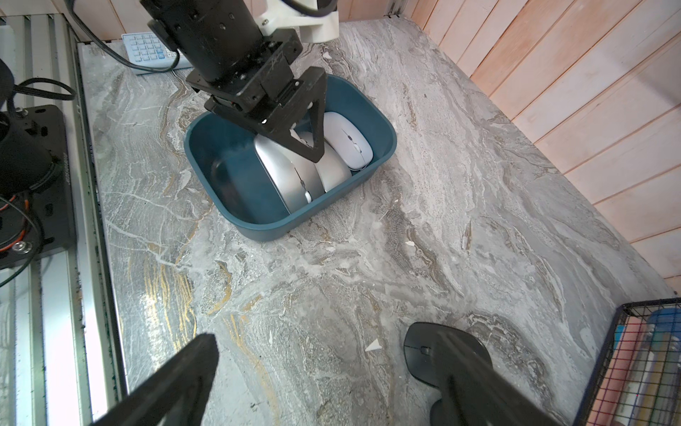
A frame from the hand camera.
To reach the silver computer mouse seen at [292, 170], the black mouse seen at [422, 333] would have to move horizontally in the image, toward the left.
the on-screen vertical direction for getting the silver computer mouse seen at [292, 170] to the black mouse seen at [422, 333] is down
